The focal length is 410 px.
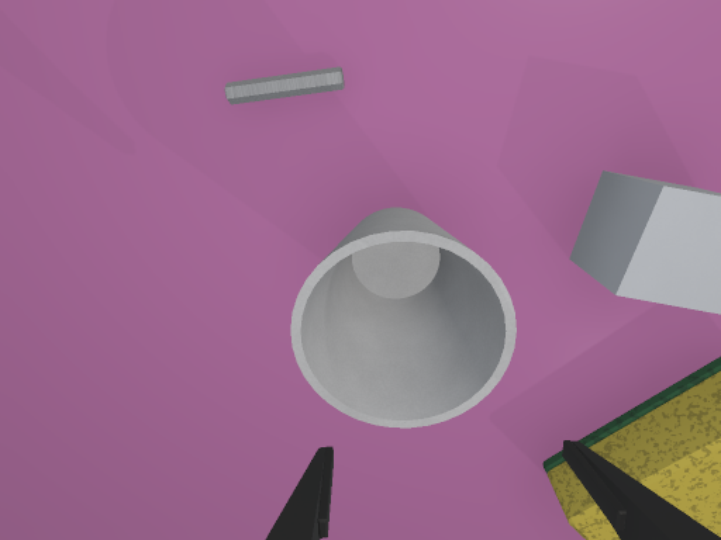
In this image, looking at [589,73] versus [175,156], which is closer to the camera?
[589,73]

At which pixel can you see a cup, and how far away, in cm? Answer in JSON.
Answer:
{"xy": [403, 324], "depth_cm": 17.6}

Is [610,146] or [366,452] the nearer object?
[610,146]

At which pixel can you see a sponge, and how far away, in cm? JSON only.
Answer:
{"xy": [656, 454], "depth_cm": 18.7}

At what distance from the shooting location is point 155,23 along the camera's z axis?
0.530ft

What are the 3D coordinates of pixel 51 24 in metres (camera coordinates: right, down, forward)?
(-0.124, -0.099, 0.164)

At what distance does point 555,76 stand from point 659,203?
6.3 centimetres

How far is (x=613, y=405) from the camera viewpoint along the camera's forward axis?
0.21m

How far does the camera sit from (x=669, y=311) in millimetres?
193

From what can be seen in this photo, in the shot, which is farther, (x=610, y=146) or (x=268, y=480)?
(x=268, y=480)

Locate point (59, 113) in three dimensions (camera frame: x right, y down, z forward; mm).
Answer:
(-130, -68, 176)

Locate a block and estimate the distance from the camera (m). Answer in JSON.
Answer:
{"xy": [654, 242], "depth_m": 0.141}

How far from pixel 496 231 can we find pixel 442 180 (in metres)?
0.03

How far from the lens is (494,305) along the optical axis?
122 millimetres

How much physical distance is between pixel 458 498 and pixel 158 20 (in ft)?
0.93

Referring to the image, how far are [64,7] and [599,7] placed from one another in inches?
8.12

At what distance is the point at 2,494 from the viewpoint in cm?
26.3

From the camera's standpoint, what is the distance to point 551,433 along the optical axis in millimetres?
222

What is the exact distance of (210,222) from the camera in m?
0.19

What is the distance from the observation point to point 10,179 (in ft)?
0.62
